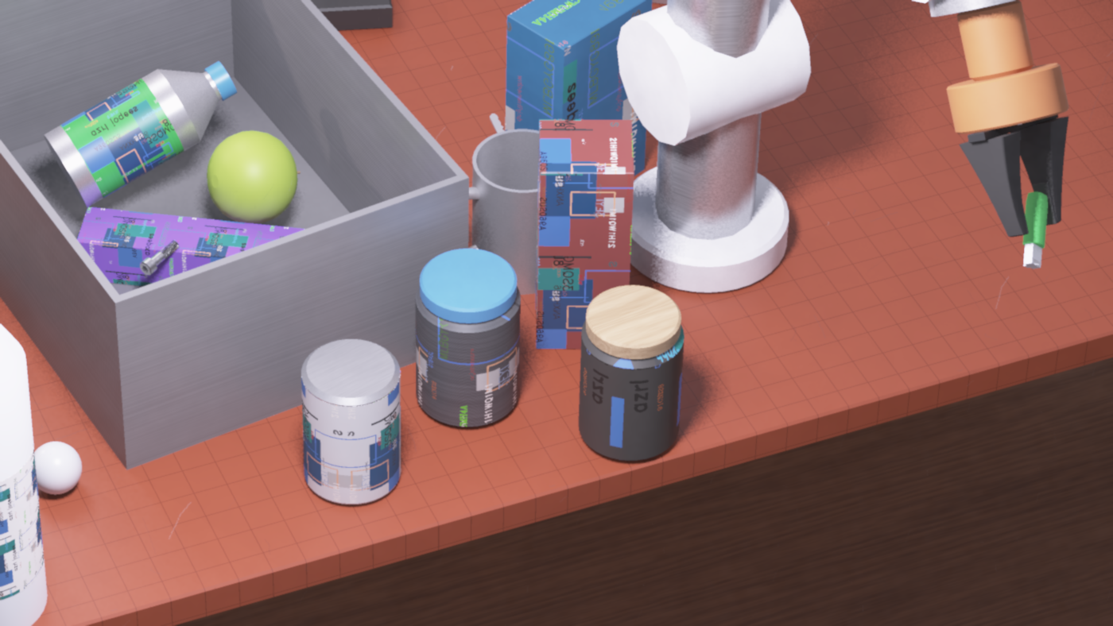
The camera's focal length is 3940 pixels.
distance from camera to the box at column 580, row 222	3.05 m
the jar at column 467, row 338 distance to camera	2.99 m
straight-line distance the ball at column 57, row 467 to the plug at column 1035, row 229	0.76 m
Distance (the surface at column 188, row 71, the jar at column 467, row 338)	0.49 m
